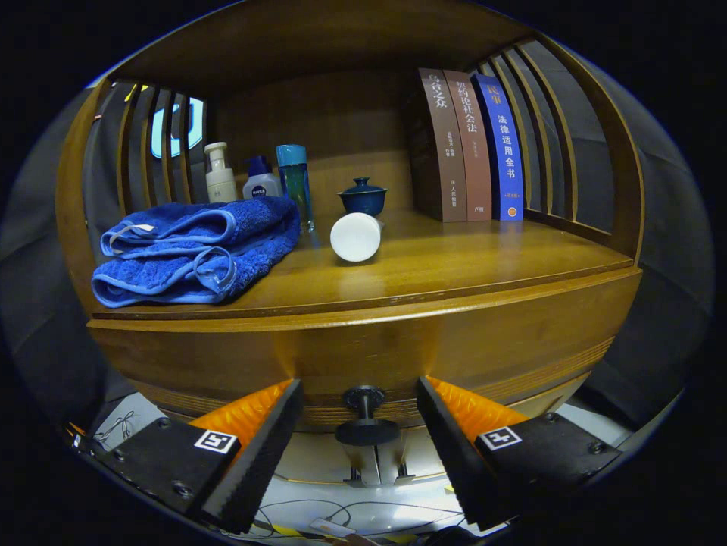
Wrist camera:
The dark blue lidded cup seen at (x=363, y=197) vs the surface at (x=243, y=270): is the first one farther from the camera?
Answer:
yes
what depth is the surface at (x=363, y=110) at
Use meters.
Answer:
0.369 m
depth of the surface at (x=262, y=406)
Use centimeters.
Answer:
9.9 cm
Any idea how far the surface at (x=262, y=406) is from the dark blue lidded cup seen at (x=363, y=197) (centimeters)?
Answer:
30.5 cm
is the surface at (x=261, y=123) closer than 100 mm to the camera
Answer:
no
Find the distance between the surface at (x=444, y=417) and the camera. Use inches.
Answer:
3.4 in
